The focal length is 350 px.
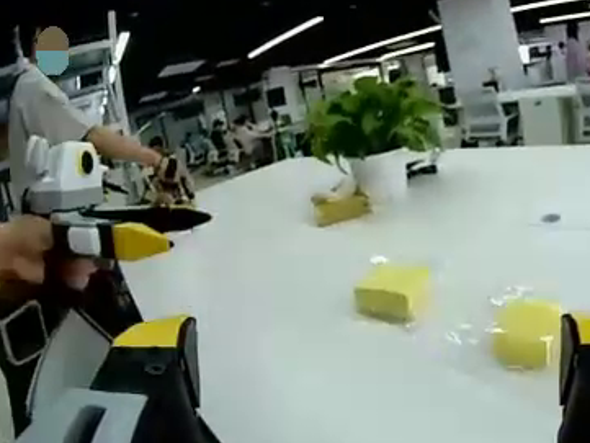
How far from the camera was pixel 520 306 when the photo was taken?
0.30m

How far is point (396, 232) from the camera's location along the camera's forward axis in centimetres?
67.3

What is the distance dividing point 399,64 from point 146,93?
4.43 meters

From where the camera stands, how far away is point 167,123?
563.4cm

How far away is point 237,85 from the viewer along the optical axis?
17.916ft

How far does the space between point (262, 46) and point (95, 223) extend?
564.6 cm

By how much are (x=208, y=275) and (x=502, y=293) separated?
572 mm

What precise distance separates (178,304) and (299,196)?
24.77 inches

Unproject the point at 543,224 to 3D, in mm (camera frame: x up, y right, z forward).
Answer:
(-20, 425, 488)

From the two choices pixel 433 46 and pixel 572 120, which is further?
pixel 433 46

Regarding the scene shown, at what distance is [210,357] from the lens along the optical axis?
453mm

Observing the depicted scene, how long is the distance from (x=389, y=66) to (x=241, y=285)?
528.0cm

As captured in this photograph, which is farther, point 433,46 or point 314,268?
point 433,46

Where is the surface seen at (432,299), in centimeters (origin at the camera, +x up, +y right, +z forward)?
(-11.0, 17.8, 43.0)

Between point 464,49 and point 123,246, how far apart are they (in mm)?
5803

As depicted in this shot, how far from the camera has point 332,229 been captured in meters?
0.79

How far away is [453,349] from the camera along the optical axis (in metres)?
0.33

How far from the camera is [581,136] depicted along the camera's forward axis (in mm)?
2229

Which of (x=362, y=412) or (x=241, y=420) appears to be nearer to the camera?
(x=362, y=412)

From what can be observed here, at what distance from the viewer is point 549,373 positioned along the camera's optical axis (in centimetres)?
23.9

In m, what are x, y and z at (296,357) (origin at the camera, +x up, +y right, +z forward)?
(-0.169, -0.005, 0.410)

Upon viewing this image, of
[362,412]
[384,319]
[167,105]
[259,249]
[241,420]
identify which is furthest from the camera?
[167,105]

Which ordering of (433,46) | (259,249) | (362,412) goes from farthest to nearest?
(433,46), (259,249), (362,412)
